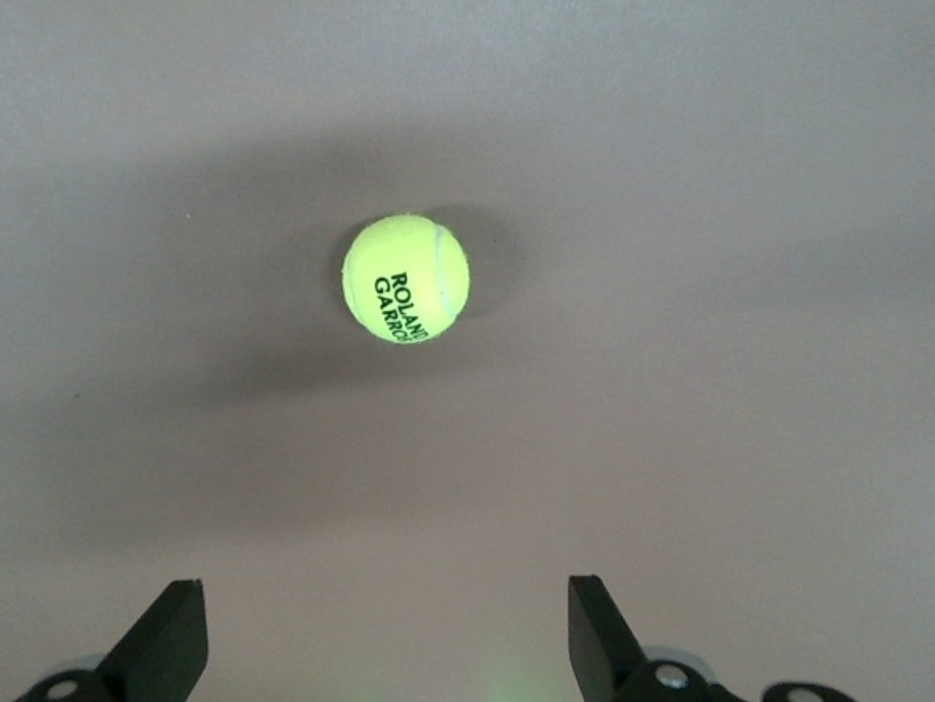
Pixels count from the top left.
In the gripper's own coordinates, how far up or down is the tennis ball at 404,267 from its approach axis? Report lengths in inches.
Up 3.6 inches.
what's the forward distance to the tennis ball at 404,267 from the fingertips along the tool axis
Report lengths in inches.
6.4 inches.
